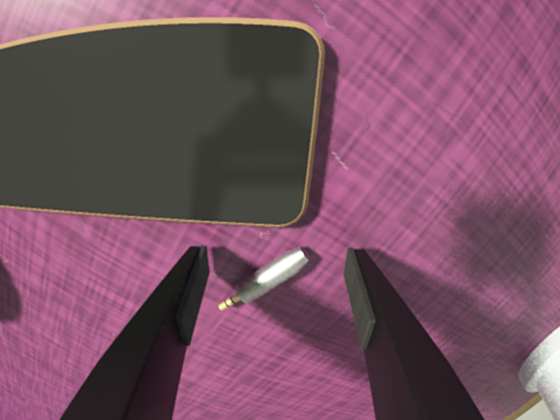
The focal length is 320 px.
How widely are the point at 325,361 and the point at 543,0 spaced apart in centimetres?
21.5

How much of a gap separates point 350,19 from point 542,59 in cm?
9.1

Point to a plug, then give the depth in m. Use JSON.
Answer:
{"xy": [268, 277], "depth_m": 0.126}

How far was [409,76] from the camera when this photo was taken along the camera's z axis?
0.328 ft

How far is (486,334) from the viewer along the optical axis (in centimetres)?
17.3

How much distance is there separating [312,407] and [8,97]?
9.87 inches

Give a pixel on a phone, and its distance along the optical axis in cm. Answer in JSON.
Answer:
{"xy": [152, 120], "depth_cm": 9.6}

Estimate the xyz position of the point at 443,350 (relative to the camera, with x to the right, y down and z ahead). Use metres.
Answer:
(0.106, 0.092, 0.175)

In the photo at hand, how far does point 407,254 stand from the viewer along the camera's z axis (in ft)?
0.446

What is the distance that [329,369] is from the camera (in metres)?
0.174

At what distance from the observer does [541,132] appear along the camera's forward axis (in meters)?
0.110

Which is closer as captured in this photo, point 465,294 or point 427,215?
point 427,215

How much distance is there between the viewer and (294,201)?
11.2 cm

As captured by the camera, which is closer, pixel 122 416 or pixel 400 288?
pixel 122 416

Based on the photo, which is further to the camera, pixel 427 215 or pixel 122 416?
pixel 427 215

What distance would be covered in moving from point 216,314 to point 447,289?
11.9 centimetres

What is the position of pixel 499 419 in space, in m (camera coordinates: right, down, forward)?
(0.276, 0.266, 0.274)

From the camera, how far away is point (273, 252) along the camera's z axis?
13.2cm

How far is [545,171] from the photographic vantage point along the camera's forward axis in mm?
119
